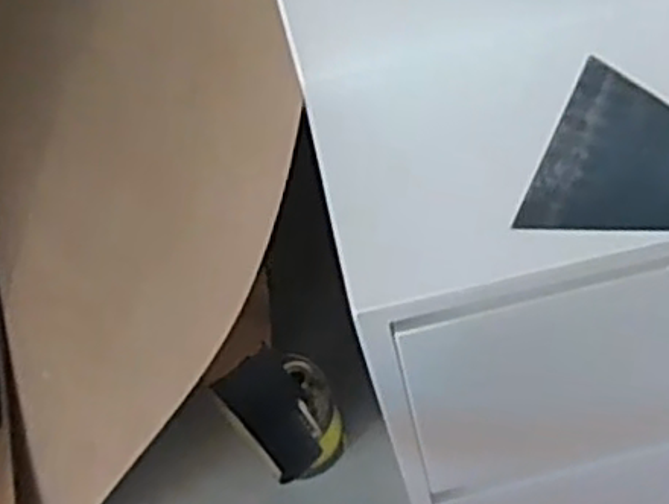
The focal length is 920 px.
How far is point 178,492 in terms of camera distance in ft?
5.103

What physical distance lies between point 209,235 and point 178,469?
0.497 m

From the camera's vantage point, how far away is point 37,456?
150.9 centimetres

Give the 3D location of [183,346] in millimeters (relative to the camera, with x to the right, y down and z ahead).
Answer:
(-196, 128, 1238)

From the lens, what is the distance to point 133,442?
1.297 meters

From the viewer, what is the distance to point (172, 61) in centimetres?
137.7

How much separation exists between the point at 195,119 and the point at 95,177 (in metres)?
0.290

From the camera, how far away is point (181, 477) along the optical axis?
155.8 centimetres

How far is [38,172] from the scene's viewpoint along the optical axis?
1.687 meters

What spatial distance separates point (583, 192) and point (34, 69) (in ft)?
4.412

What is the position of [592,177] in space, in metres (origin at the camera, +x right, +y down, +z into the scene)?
(0.164, -0.047, 0.575)

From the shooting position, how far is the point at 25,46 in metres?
1.727

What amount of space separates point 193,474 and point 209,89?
2.141 ft

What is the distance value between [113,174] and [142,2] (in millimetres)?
258

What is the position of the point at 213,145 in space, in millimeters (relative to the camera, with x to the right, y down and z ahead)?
(-157, -138, 1281)

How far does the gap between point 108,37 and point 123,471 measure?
67.1 cm

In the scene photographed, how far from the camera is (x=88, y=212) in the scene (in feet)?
5.030

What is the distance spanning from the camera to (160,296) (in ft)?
4.384
